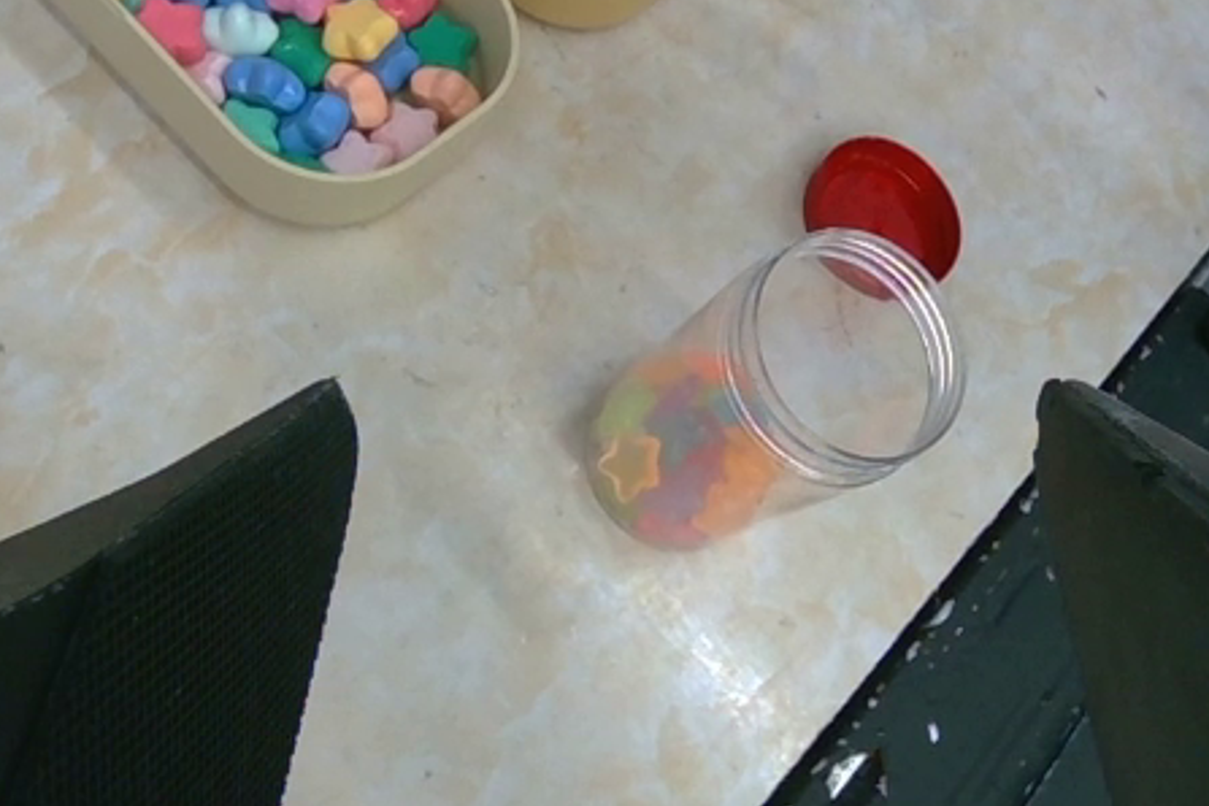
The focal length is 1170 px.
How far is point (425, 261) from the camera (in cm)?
38.0
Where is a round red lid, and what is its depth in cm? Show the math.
Position in the image: (883, 201)
Endpoints: (813, 171), (960, 227)
Span in the image = sqrt((960 - 813)**2 + (227 - 171)**2) = 157 px
True span ~ 6.3 cm
Distance from the camera = focal length * true span / span in the image = 1170 * 6.3 / 157 = 46.9 cm
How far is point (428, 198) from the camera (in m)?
0.389
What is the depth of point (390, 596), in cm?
33.7
